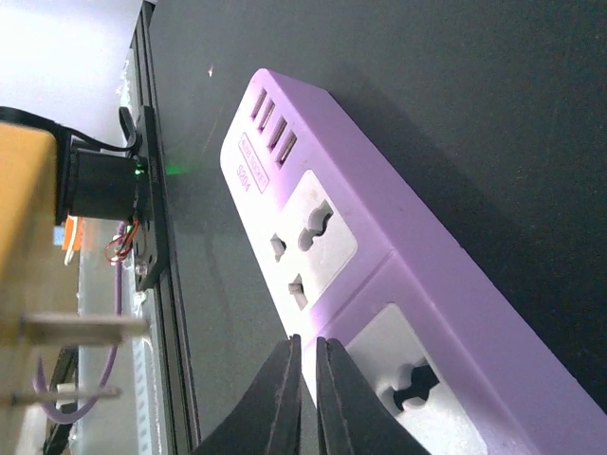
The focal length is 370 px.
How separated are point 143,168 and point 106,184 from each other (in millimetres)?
37

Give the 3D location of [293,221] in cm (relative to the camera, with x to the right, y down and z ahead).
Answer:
(-0.2, -0.2, 11.5)

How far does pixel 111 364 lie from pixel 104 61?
46.9 centimetres

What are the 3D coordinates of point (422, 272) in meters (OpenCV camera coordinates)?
(0.027, 0.009, 0.080)

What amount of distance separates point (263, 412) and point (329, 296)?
42mm

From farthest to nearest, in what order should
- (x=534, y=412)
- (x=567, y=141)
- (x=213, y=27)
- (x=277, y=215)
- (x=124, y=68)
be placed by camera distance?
(x=124, y=68), (x=213, y=27), (x=277, y=215), (x=567, y=141), (x=534, y=412)

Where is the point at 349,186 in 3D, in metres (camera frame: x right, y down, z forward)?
(0.013, -0.011, 0.098)

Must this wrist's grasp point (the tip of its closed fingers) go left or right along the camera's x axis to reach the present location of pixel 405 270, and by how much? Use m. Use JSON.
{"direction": "right", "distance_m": 0.020}

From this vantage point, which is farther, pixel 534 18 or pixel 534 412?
pixel 534 18

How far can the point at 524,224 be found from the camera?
0.090 metres

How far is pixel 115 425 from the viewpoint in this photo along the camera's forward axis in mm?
397

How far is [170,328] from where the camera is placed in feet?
0.947

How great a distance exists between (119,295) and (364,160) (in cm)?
37.8

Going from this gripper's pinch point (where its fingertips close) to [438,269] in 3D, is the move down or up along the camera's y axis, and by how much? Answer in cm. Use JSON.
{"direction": "up", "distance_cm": 2.4}

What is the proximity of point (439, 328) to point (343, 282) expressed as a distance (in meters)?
0.028

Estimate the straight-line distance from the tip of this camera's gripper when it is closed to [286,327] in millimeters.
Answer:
19

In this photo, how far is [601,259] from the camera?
0.077m

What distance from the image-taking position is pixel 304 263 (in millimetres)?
108

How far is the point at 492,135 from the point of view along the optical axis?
9.9 cm

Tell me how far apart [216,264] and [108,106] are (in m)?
0.560

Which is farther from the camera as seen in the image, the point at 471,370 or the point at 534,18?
the point at 534,18

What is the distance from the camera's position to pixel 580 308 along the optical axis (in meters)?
0.079

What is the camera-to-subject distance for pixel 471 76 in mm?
105

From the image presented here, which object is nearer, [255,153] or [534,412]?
[534,412]

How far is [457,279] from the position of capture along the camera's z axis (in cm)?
8.5

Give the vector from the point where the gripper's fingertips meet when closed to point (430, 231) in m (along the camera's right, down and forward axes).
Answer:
(0.032, -0.032, 0.003)

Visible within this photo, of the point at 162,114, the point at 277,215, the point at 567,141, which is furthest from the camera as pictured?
the point at 162,114
